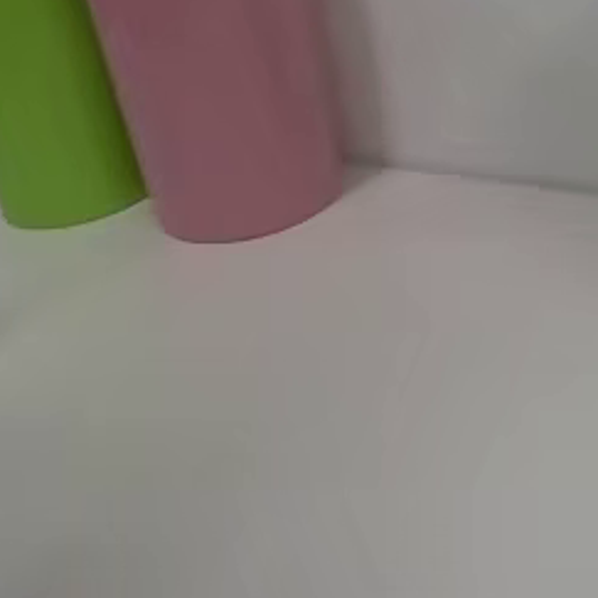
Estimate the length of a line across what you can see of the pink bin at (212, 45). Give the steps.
Physical size ≈ 13.9 cm
Opposite edges: (119, 94), (321, 43)
Size in pixels = √((321 − 119)² + (94 − 43)²) = 208 px
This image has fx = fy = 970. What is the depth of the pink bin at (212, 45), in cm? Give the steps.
Distance = focal length × physical size ÷ size in pixels = 970 × 13.9 ÷ 208 = 64.8 cm
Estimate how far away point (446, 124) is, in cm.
67.7
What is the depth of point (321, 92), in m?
0.67
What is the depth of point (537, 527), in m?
0.39
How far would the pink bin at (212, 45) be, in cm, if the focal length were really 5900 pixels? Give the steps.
Distance = focal length × physical size ÷ size in pixels = 5900 × 13.9 ÷ 208 = 394.3 cm
